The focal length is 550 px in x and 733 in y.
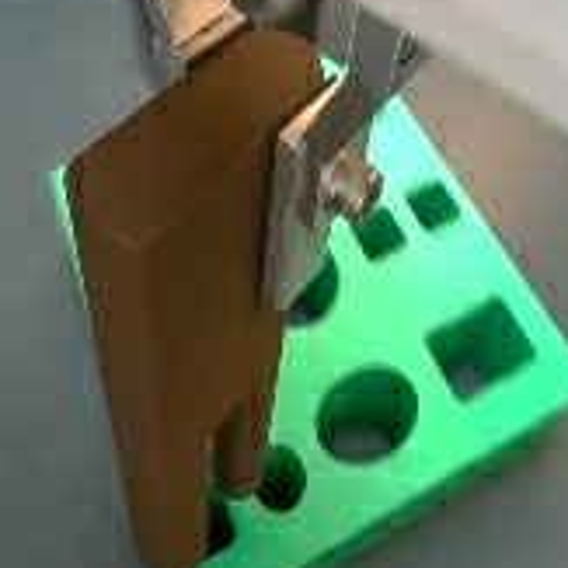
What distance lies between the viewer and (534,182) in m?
0.43

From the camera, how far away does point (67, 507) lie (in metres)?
0.29

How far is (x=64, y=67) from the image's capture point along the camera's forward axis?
45.5 cm

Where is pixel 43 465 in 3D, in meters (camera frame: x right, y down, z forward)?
(-0.142, 0.080, 0.303)

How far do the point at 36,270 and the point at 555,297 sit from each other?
35.1 cm

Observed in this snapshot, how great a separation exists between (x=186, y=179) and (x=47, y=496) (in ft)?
0.79

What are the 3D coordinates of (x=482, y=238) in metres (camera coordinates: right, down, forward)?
(0.115, -0.019, 0.338)

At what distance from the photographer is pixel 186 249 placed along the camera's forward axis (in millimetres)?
120

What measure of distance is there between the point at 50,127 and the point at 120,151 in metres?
0.35

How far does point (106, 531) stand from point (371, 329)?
170mm

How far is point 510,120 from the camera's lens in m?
0.46

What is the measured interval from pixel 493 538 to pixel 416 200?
15.7 cm

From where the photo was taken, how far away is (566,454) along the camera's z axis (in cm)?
33.6

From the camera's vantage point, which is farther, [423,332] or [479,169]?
[479,169]

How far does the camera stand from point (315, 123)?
12.3 cm

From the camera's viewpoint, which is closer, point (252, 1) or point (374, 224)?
point (374, 224)

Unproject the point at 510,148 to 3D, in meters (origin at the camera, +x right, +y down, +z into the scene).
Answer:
(0.170, -0.076, 0.445)

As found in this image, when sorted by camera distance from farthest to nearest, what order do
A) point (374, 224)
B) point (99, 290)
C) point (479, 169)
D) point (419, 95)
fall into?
1. point (419, 95)
2. point (479, 169)
3. point (374, 224)
4. point (99, 290)

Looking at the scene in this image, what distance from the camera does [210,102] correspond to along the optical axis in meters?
0.13

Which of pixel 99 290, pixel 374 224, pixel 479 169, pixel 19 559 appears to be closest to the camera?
pixel 99 290

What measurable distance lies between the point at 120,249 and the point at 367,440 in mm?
241

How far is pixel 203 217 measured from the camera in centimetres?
12.0

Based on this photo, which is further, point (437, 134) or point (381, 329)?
point (437, 134)
